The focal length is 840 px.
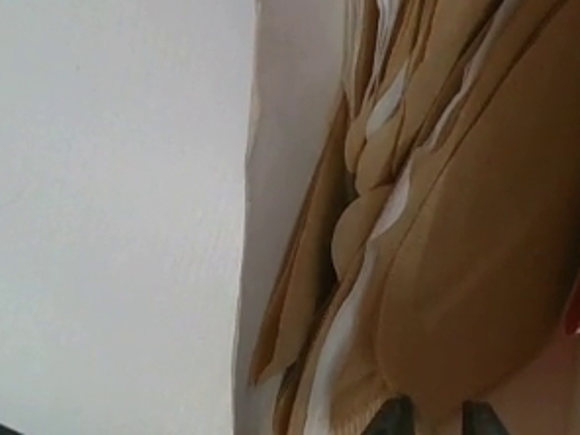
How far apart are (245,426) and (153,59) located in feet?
0.487

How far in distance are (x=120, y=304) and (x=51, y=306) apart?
2.6 centimetres

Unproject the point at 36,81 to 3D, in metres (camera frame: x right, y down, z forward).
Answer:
(-0.073, -0.039, 0.274)

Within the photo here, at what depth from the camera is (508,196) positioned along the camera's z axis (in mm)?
166

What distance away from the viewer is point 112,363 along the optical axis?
11.88 inches

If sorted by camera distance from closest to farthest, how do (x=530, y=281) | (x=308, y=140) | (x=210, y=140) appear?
(x=308, y=140), (x=530, y=281), (x=210, y=140)

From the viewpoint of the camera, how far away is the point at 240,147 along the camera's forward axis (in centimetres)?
25.8

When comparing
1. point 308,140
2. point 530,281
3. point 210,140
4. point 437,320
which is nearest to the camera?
point 308,140

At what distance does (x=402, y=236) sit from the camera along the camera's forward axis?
13.9 centimetres

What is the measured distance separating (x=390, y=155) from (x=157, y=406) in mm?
194

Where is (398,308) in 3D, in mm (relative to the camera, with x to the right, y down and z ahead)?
(19, 16, 148)

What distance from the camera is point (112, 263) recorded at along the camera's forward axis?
28.8 cm

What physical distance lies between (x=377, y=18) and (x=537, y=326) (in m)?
0.113

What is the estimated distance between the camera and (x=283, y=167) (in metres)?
0.124

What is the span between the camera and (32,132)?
0.921 ft

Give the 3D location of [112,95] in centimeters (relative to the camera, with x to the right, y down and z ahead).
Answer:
(-5.0, -3.5, 26.7)

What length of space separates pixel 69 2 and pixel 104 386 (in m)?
0.128

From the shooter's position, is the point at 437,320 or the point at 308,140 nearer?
the point at 308,140

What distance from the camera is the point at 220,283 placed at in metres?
0.276

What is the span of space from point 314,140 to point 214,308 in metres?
0.163

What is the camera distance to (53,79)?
0.892 ft

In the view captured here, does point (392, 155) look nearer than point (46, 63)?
Yes

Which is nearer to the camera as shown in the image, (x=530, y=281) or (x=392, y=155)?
(x=392, y=155)
